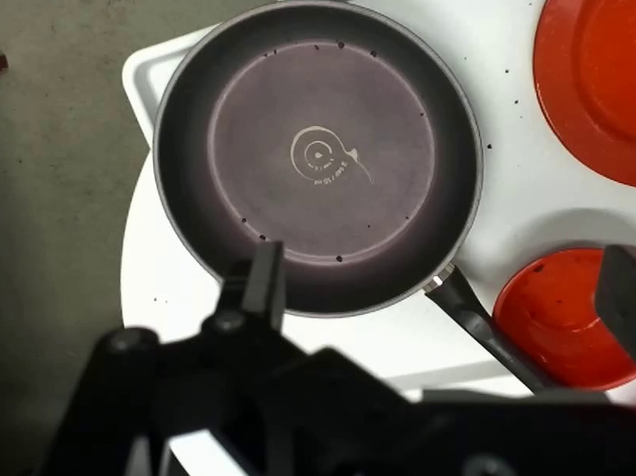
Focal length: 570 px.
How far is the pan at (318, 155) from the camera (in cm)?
57.8
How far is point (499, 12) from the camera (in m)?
0.52
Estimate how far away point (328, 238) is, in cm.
62.5
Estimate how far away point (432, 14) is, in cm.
52.6
